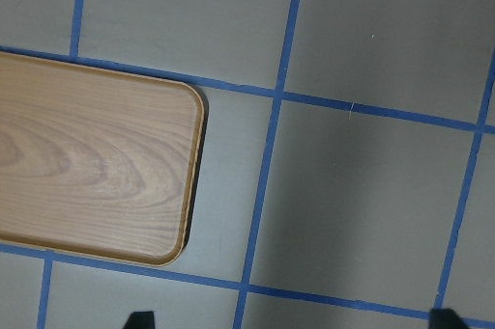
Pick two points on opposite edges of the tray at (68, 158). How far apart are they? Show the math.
Physical span ~ 22.1 cm
Edges: (48, 247), (78, 66)
Apparent span = sqrt((78 - 48)**2 + (247 - 66)**2) = 183 px
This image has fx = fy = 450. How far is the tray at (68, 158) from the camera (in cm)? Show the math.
Depth = focal length * physical span / apparent span = 450 * 22.1 / 183 = 54.3 cm
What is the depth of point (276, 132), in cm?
53.0
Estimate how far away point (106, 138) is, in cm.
52.8
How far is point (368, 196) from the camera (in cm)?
53.9
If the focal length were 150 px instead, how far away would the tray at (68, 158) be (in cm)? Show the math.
Depth = focal length * physical span / apparent span = 150 * 22.1 / 183 = 18.1 cm
